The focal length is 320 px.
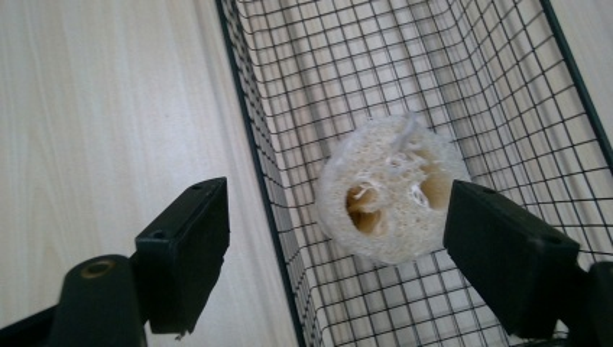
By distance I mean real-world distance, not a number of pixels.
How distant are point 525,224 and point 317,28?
0.203m

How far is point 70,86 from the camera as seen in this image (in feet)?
0.772

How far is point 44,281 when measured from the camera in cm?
21.5

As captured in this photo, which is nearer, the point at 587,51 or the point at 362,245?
the point at 362,245

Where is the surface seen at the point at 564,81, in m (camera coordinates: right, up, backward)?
(0.176, 0.062, -0.212)

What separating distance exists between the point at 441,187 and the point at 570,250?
69mm

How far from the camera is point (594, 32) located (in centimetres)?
21.6

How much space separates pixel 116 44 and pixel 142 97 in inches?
1.96

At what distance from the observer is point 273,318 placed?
20.3 centimetres

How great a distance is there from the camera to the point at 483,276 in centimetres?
7.9

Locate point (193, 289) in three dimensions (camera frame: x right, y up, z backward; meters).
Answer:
(-0.026, -0.027, -0.072)

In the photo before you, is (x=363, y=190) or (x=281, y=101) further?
(x=281, y=101)

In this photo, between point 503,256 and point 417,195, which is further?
point 417,195

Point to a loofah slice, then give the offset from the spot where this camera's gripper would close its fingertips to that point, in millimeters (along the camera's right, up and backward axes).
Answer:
[391,195], offset (26, -3, -18)

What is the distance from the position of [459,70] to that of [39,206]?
313mm

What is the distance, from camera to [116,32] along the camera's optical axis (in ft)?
0.785

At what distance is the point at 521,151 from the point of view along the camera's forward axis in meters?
0.208

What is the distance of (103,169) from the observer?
0.736 ft
